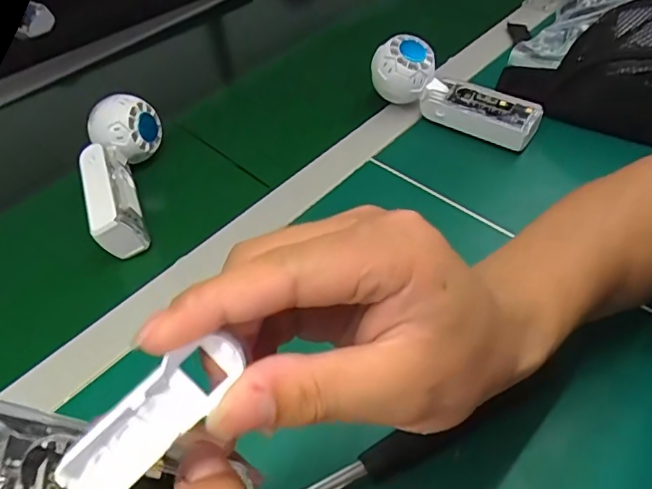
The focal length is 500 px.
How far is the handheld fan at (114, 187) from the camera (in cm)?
44.2
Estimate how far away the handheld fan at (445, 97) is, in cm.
50.3
